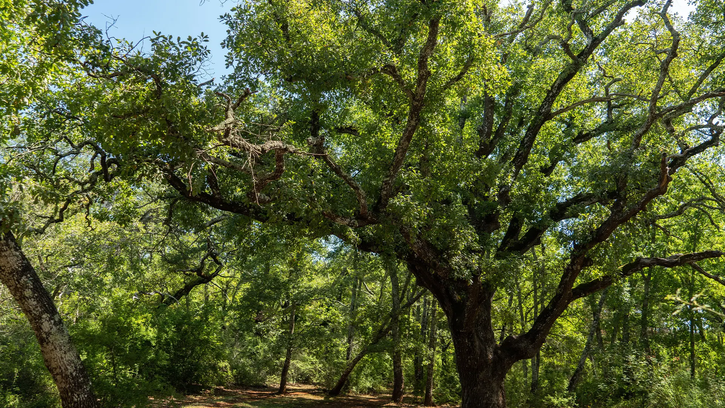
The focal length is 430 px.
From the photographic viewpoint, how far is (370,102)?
8.62m

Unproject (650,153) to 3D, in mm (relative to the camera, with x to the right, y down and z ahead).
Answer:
(5753, -1015, 8578)

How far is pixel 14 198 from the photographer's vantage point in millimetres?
9648

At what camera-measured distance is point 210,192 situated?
25.8 feet

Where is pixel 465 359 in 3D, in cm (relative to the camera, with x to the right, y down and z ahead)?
(231, 348, 962)

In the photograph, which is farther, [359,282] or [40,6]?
[359,282]

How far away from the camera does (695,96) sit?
11.1 meters

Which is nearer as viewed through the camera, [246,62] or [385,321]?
[246,62]

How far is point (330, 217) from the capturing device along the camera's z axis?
711 centimetres

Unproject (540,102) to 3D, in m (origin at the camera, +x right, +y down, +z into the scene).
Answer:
(4.71, -2.68, 11.39)

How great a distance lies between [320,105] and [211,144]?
2196 millimetres

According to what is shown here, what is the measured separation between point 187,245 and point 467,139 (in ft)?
33.3

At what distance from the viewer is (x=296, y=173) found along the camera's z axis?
6.16 metres

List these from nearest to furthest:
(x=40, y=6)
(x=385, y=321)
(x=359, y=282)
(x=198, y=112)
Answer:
(x=40, y=6), (x=198, y=112), (x=385, y=321), (x=359, y=282)

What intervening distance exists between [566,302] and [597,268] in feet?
3.50

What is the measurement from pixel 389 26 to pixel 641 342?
15883 mm

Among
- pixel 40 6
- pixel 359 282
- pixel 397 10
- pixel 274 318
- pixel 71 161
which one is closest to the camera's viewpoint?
pixel 40 6

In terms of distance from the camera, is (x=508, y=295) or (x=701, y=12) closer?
(x=701, y=12)

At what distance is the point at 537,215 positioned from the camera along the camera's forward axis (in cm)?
977

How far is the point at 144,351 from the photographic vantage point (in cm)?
940

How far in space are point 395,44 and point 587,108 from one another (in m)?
6.61

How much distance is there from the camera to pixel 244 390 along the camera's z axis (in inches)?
622

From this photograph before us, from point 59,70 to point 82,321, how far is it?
5143 millimetres
